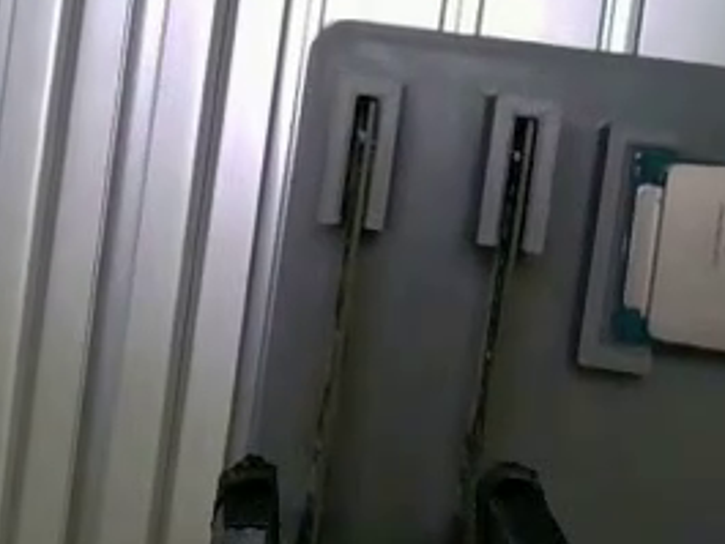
[request] I need the actual distance from point (154, 526) to point (638, 490), not the on-screen one. Reply in plain English.
[reply] That's roughly 12.1 centimetres.
[request] Estimate how far from the lens point (86, 512) is. Reply in plain English.
[reply] Point (86, 512) sits about 28.0 centimetres away.
[request] Need depth of point (581, 340) from the camera. Reply in plain English.
[reply] It's about 25.7 centimetres away.
[request] Depth estimate for point (162, 176), please. Reply in plain English.
[reply] 27.3 centimetres or so.
